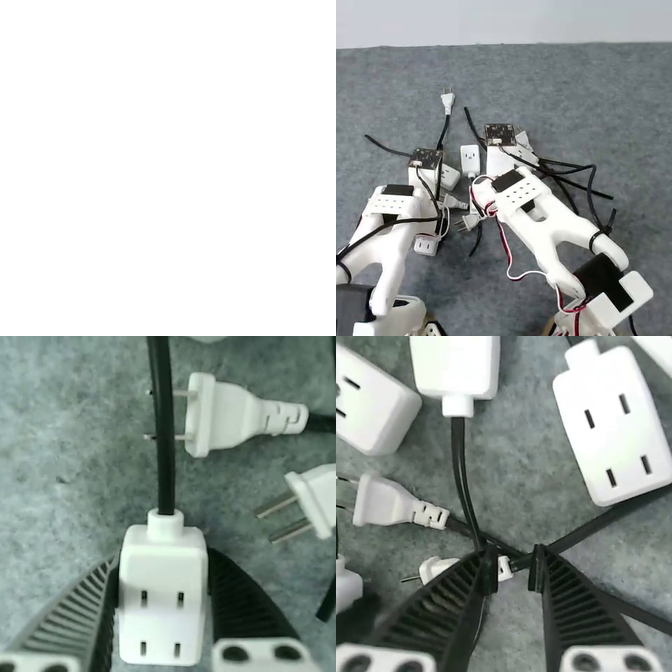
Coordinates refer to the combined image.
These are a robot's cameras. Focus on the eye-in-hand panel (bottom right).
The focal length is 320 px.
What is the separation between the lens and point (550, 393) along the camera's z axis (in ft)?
0.470

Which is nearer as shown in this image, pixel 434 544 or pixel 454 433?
pixel 454 433

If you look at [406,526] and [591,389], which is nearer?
[591,389]

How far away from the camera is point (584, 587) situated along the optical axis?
102 mm

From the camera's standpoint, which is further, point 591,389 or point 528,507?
point 528,507

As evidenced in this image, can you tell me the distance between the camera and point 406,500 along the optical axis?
15.9 cm

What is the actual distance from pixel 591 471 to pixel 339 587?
0.125 meters

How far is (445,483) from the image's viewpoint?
0.524 feet

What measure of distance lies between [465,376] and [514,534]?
0.075 meters

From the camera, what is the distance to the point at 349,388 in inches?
5.67

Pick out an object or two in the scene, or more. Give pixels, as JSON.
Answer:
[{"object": "small white two-prong plug", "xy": [435, 568]}]

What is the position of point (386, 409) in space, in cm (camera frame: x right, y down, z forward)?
(-5.2, -4.2, 14.4)

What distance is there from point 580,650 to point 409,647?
42 millimetres

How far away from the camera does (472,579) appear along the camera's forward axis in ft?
0.352

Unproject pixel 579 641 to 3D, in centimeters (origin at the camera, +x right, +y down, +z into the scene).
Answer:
(1.9, 3.5, 8.2)

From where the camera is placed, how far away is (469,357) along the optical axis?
0.127 metres

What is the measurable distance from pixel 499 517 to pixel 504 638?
63 mm

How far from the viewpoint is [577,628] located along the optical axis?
8.6cm
